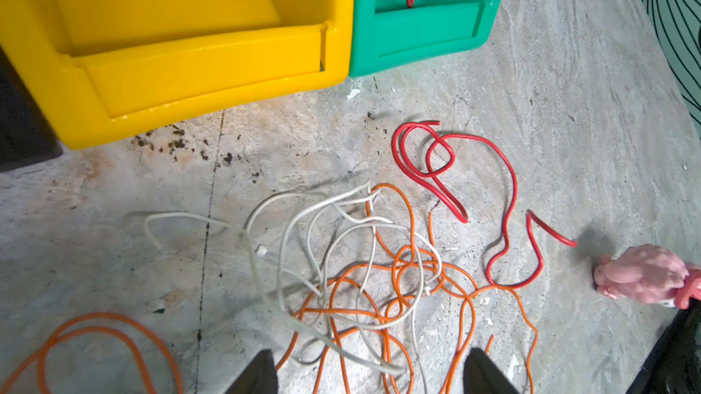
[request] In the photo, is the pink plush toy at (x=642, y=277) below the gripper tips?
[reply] No.
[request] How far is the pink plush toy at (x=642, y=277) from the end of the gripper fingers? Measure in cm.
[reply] About 24.5 cm.
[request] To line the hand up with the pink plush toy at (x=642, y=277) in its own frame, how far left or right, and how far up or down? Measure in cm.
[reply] 20.2 cm right / 7.9 cm down.
